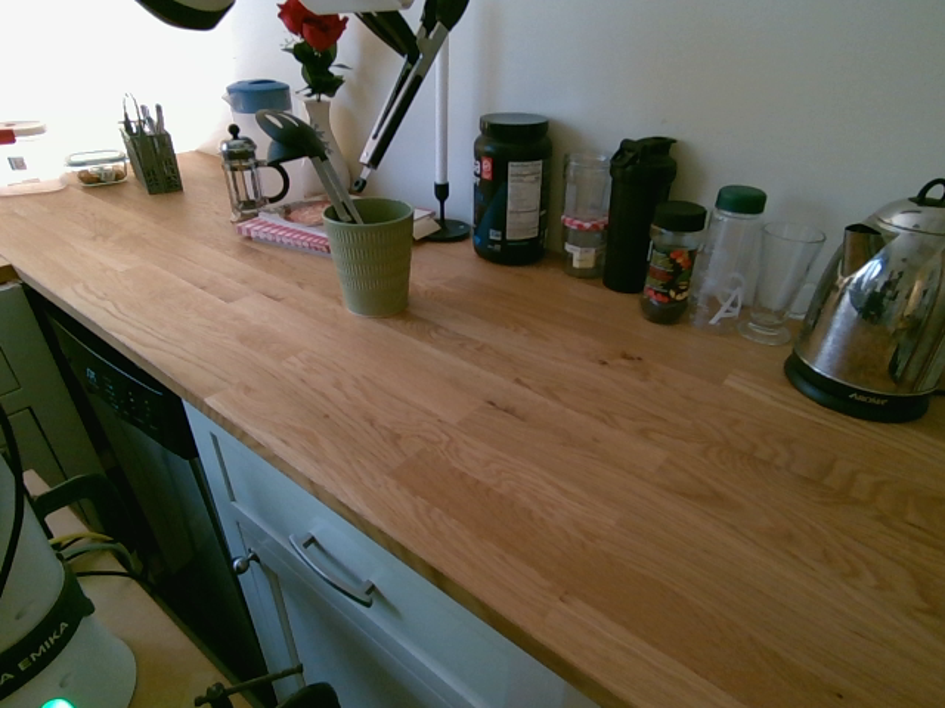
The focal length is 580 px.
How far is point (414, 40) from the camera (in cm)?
74.0
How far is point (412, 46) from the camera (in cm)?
74.2
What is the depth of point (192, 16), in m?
0.543
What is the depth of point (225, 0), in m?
0.549
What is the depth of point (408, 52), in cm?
73.9
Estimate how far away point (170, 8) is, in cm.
52.8
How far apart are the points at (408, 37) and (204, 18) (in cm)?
26.1
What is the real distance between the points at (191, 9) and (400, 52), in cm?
27.8
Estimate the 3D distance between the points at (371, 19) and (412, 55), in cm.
6.7
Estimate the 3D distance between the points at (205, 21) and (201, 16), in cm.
0.8
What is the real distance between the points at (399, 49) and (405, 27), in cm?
2.8
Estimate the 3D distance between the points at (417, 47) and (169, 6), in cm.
31.2
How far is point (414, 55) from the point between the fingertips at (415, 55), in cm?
1.1
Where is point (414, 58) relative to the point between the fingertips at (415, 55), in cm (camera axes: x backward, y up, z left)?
0.8, -0.8, 0.1
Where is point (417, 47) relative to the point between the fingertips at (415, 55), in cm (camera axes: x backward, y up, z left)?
1.1, 0.4, -0.3
